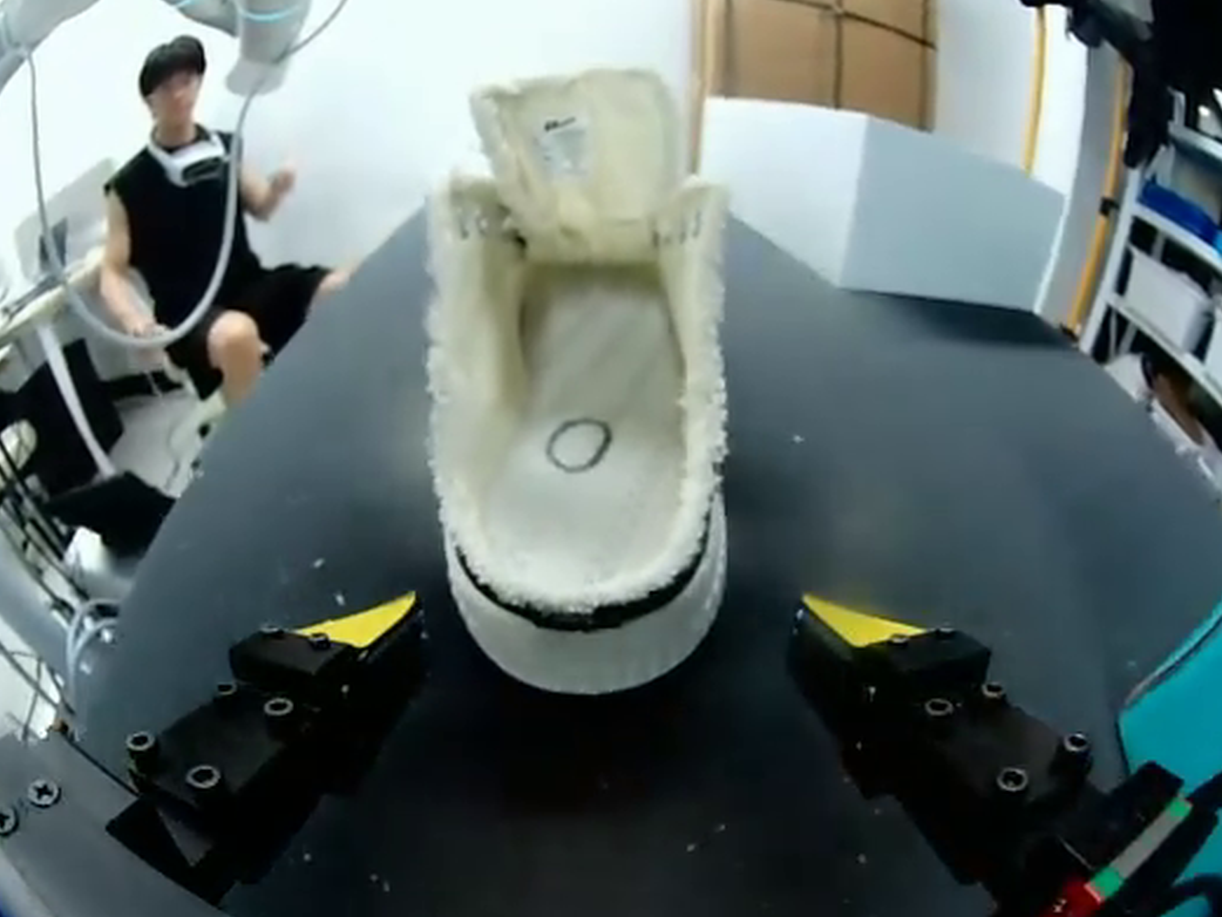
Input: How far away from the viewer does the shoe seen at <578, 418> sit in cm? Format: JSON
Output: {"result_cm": 19.3}
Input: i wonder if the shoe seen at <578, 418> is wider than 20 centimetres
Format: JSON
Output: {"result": false}
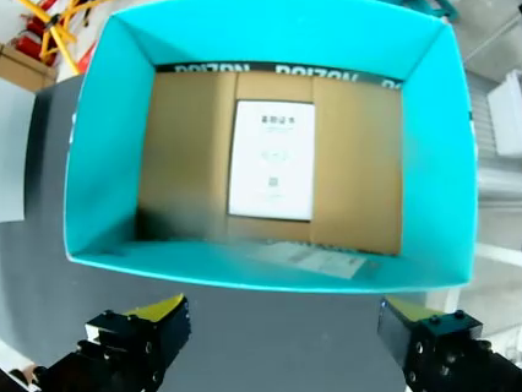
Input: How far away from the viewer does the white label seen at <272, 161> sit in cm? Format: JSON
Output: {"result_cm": 34.5}
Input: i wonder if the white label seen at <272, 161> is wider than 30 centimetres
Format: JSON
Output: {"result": false}
